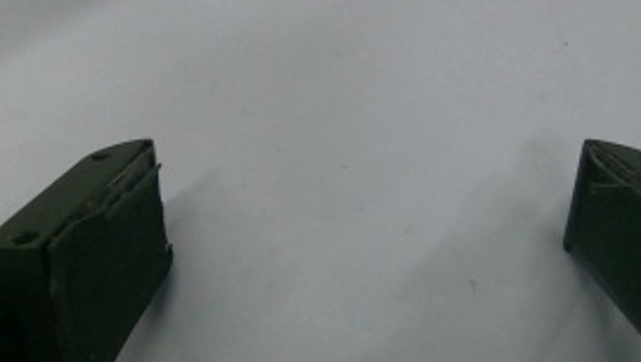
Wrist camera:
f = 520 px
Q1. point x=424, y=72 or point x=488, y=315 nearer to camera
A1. point x=488, y=315

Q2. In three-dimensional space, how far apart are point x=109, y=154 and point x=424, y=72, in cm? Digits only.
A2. 7.3

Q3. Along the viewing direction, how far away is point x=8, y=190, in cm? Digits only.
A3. 10.9

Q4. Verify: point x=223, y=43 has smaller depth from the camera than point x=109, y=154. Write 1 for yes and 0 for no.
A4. 0

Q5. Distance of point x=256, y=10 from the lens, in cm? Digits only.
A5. 12.9

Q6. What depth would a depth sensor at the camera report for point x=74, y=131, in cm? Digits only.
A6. 11.5

